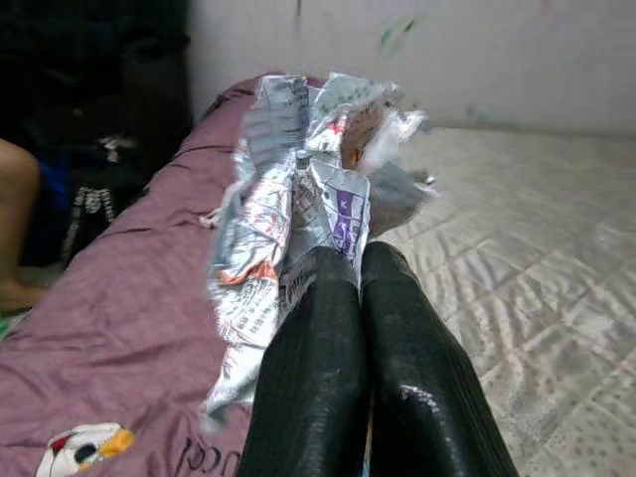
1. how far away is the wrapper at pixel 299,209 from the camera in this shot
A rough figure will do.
approximately 12 cm
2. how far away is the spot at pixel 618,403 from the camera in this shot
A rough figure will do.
approximately 49 cm
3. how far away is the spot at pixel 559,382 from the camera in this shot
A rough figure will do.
approximately 51 cm
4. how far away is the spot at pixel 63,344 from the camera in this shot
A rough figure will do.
approximately 53 cm
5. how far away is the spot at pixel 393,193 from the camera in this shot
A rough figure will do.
approximately 13 cm
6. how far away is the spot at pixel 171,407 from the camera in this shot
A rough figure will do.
approximately 42 cm
